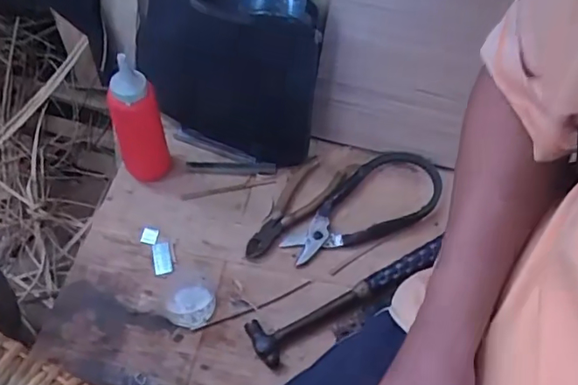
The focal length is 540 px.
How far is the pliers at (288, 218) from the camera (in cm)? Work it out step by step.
Opposite edges: (340, 170), (256, 260)
True size parallel to the image plane ~ 14.8 cm
Size in the image = sqrt((340 - 256)**2 + (260 - 170)**2) = 123 px
Depth = focal length * true size / size in the image = 540 * 14.8 / 123 = 65.0 cm
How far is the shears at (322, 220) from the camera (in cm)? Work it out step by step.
Opposite edges: (279, 244), (440, 174)
True size parallel to the image plane ~ 21.5 cm
Size in the image = sqrt((440 - 279)**2 + (244 - 174)**2) = 176 px
Depth = focal length * true size / size in the image = 540 * 21.5 / 176 = 66.0 cm
